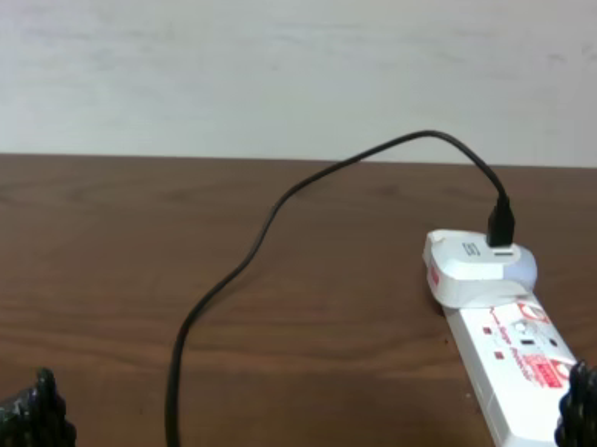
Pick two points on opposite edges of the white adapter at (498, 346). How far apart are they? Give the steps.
Physical size ~ 6.7 cm
Edge pixels: (463, 361), (553, 324)
Apparent size = sqrt((553 - 463)**2 + (361 - 324)**2) = 97 px
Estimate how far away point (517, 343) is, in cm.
31.3
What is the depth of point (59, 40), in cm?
54.4
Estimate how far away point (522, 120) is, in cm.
59.3
